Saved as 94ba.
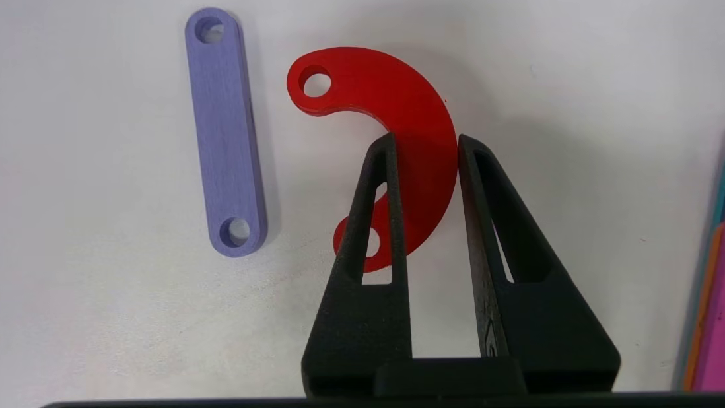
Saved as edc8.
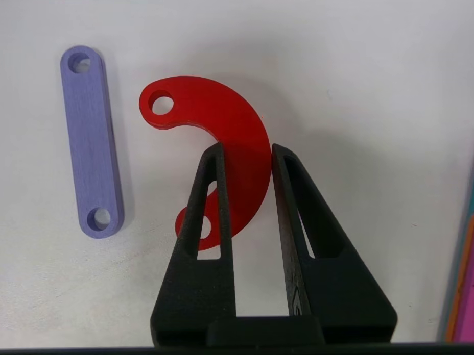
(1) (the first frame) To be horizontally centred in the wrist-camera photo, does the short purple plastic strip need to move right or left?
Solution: right
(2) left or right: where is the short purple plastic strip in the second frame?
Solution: left
